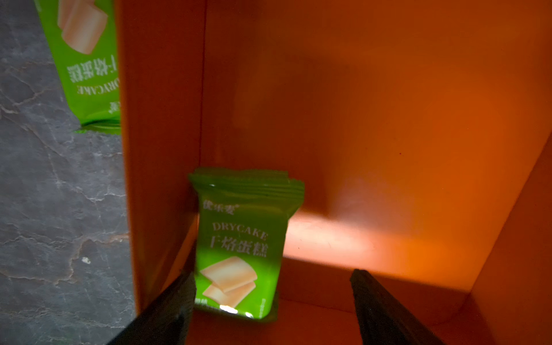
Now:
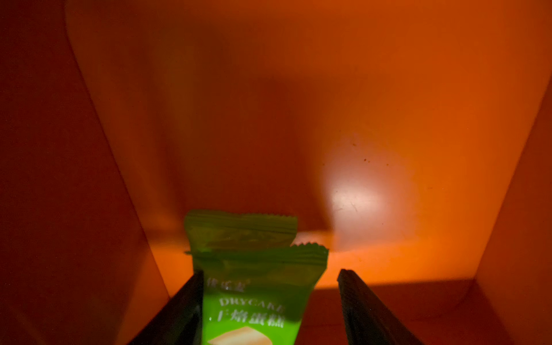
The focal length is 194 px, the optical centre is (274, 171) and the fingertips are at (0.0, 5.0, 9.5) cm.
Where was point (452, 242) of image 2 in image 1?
[455, 250]
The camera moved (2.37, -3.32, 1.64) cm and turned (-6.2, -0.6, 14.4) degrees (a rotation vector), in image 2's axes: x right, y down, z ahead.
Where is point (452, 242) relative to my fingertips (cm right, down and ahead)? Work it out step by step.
In image 1: (455, 250)
Lens distortion: small
Corrected for the turn = (455, 250) rotated by (6.2, 0.6, -14.4) degrees = (466, 181)
Parallax in y = 181 - 242 = -61 px
Pixels from centre = 181 - 171 = 10 px
Depth = (focal length × move down - pixels from centre × move ahead) / parallax = (194 × (-3.32) - 10 × 1.64) / (-61) = (-644.08 - 16.4) / (-61) = -660.48 / (-61) = 10.8 cm
Right of the camera ≈ 9.9 cm
Down from the camera ≈ 3.7 cm
Offset = (right, down, depth) - fingertips = (9.9, 3.7, 10.8) - (0.0, 5.0, 9.5) = (9.9, -1.3, 1.3) cm
If I closed now, would that point be between the fingertips? no
